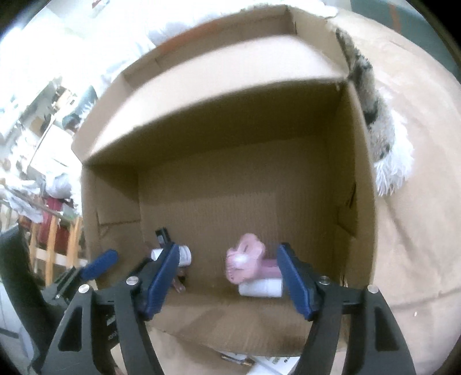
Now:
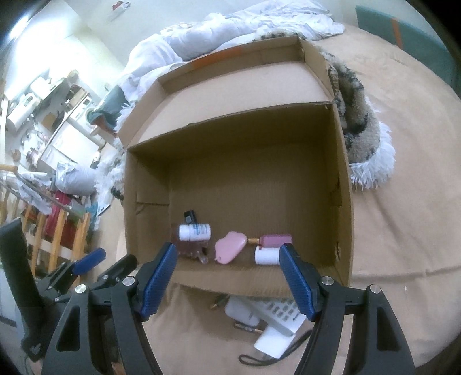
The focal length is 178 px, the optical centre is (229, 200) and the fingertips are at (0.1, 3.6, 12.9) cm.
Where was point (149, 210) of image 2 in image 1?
[115, 231]
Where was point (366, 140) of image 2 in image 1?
[380, 134]
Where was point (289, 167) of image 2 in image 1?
[282, 171]
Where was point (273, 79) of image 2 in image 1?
[256, 54]
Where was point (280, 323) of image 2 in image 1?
[270, 366]
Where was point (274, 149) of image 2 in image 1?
[262, 147]
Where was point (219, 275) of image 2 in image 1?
[199, 310]
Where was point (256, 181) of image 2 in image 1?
[241, 191]
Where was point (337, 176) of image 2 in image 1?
[351, 179]
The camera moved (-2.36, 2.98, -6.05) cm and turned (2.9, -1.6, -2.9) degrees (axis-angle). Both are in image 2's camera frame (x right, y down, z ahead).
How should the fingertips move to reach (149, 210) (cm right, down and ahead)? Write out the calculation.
Same point in image 1: (115, 231)
Lens distortion: too large to triangulate
Depth: about 27.7 cm
Right of the camera: about -13.5 cm
Down from the camera: about 1.8 cm
From the fingertips = (right, down, depth) - fingertips = (-13.5, 1.8, 27.7) - (0.1, 3.6, 12.9) = (-13.6, -1.8, 14.8) cm
Between the fingers? no
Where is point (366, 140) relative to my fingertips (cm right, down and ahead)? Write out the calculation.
Same point in image 1: (380, 134)
Lens distortion: too large to triangulate
Depth: about 20.5 cm
Right of the camera: about 21.6 cm
Down from the camera: about -9.3 cm
From the fingertips = (right, down, depth) - fingertips = (21.6, -9.3, 20.5) - (0.1, 3.6, 12.9) = (21.5, -12.9, 7.6) cm
Between the fingers? no
